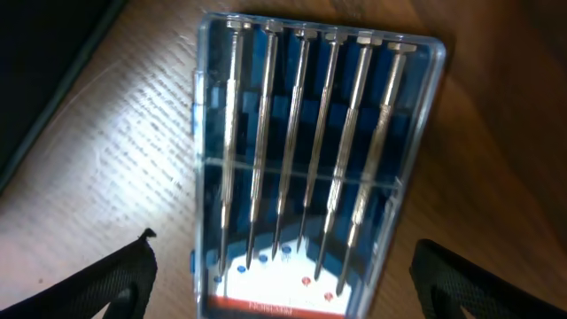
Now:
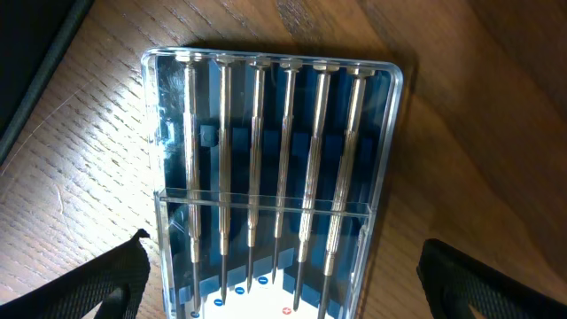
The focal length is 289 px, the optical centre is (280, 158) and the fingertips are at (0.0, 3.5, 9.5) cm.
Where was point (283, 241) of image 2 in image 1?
[311, 210]
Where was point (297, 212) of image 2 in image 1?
[327, 180]
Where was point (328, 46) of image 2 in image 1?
[369, 23]
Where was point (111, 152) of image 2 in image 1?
[151, 117]
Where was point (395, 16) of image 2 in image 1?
out of view
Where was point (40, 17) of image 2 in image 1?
out of view
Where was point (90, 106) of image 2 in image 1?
[136, 71]
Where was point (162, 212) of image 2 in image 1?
[198, 175]
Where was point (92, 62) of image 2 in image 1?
[142, 28]
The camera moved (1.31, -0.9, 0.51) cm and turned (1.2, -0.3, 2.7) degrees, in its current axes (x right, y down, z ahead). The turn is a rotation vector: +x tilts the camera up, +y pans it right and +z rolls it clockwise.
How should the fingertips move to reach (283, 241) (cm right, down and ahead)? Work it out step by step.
Same point in image 1: (311, 210)
Lens distortion: small
Without the rotation = (311, 210) rotated by (-1.2, 0.3, -2.7) degrees = (315, 215)
Disparity in x = 315 - 283 = 32 px
Pixels from centre = 315 - 280 = 35 px
Depth = (focal length * move right - pixels from centre * move ahead) / disparity = (289 * 1.31 - 35 * 0.51) / 32 = (378.59 - 17.85) / 32 = 360.74 / 32 = 11.3 cm
Right of the camera = (x - centre x) * depth / focal length = (283 - 280) * 11.3 / 289 = 0.1 cm
Down from the camera = (y - centre y) * depth / focal length = (241 - 158) * 11.3 / 289 = 3.2 cm
From the fingertips = (right, down, depth) - fingertips = (0.1, 3.2, 11.3) - (0.0, 3.5, 9.5) = (0.1, -0.3, 1.8) cm
Between the fingers? no
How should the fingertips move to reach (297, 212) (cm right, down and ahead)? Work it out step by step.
Same point in image 1: (327, 180)
Lens distortion: small
Without the rotation = (327, 180) rotated by (-1.2, 0.3, -2.7) degrees = (330, 184)
Disparity in x = 330 - 297 = 33 px
Pixels from centre = 330 - 280 = 50 px
Depth = (focal length * move right - pixels from centre * move ahead) / disparity = (289 * 1.31 - 50 * 0.51) / 33 = (378.59 - 25.5) / 33 = 353.09 / 33 = 10.7 cm
Right of the camera = (x - centre x) * depth / focal length = (297 - 280) * 10.7 / 289 = 0.6 cm
Down from the camera = (y - centre y) * depth / focal length = (212 - 158) * 10.7 / 289 = 2.0 cm
From the fingertips = (right, down, depth) - fingertips = (0.6, 2.0, 10.7) - (0.0, 3.5, 9.5) = (0.6, -1.5, 1.2) cm
Between the fingers? no
